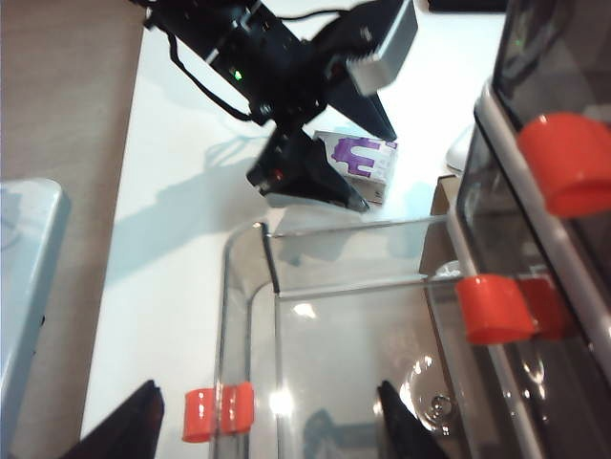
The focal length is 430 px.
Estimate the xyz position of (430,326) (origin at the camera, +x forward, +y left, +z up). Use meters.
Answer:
(0.291, -0.080, -0.066)

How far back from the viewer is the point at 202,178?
1.313ft

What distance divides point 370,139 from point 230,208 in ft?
0.443

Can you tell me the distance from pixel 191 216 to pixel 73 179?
143.9 centimetres

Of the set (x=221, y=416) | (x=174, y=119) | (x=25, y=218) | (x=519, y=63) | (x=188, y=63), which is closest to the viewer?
(x=519, y=63)

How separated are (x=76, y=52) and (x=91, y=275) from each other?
141.8 centimetres

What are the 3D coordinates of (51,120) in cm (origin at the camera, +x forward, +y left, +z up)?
(181.8, 108.3, 44.6)

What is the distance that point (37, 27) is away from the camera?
7.799ft

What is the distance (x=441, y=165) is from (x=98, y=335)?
0.307 m

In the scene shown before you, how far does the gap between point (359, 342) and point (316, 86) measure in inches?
6.68

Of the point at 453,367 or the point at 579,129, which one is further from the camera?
the point at 453,367

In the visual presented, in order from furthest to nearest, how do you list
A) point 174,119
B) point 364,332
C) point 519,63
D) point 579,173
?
point 174,119
point 364,332
point 519,63
point 579,173

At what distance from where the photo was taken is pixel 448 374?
26.8cm

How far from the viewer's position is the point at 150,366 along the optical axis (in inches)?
11.35

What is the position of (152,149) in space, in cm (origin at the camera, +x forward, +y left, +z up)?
(43.2, 15.7, 7.8)

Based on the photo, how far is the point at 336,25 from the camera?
10.14 inches

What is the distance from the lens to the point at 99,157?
164.8 cm

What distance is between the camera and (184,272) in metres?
0.335

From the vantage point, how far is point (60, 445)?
1.025 metres

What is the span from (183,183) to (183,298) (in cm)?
12.4

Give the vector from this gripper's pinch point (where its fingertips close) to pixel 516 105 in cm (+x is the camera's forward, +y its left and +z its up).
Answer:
(1.7, -6.2, 6.9)

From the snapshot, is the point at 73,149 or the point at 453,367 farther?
the point at 73,149

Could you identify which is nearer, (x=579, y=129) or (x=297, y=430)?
(x=579, y=129)

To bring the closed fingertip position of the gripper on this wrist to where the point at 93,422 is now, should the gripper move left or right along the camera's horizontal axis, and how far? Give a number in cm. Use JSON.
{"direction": "left", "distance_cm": 12.5}

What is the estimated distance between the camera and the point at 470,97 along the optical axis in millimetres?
451

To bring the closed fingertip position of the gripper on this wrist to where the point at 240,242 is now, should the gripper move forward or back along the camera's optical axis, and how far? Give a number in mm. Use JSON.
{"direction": "forward", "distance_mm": 83}

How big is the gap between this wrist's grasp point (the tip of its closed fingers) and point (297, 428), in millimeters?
180
